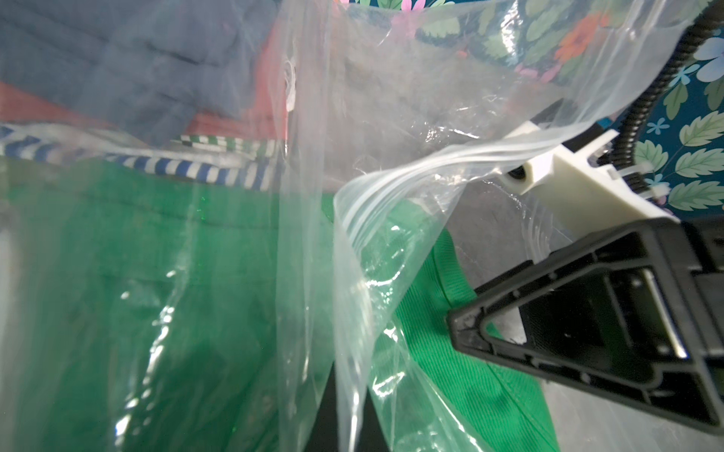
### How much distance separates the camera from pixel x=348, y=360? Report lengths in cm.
8.6 centimeters

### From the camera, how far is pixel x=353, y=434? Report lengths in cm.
6.2 centimeters

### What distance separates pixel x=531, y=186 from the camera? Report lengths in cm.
12.6 centimeters

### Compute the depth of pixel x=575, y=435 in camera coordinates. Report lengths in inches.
7.1 inches

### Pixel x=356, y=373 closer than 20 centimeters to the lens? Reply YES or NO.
YES

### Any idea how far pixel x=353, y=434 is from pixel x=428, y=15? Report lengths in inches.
19.2 inches

